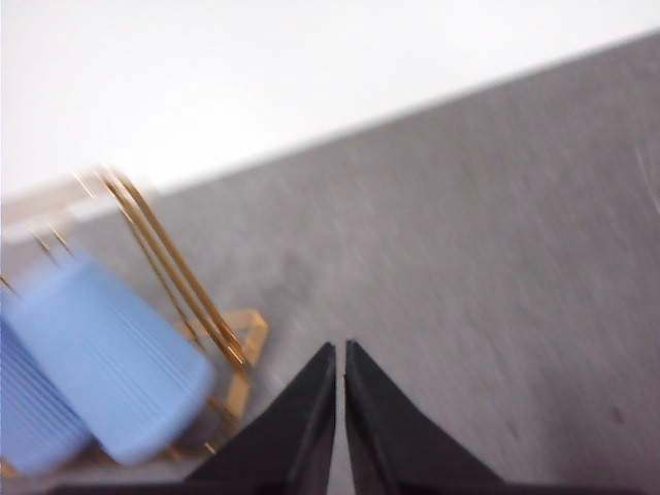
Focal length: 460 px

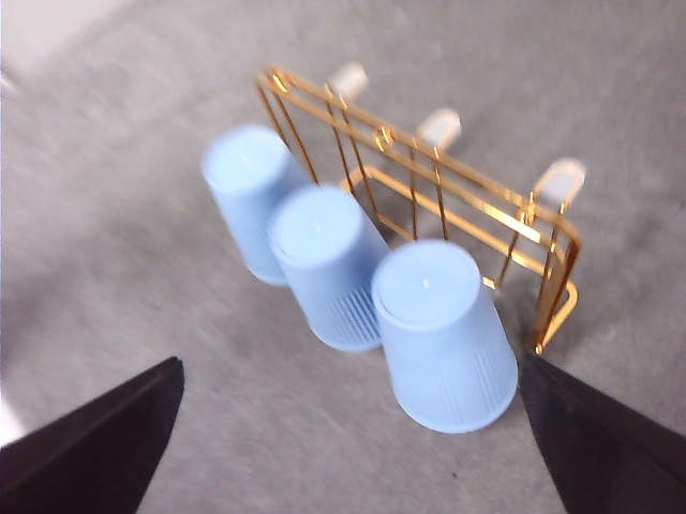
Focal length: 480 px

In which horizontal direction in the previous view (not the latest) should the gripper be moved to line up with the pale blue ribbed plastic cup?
Left.
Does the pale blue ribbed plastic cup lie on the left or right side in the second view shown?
Right.
